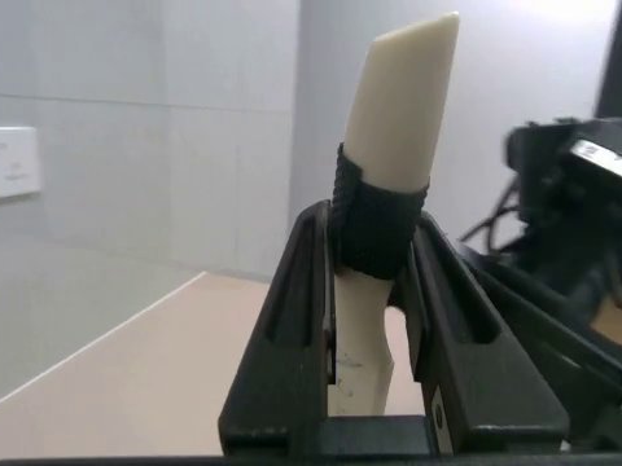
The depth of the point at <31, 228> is 21.3 inches.
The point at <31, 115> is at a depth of 20.2 inches.
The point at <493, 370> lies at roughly 2.6 inches from the camera.
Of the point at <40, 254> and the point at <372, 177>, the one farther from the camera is the point at <40, 254>.
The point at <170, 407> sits 21.2 inches from the camera.
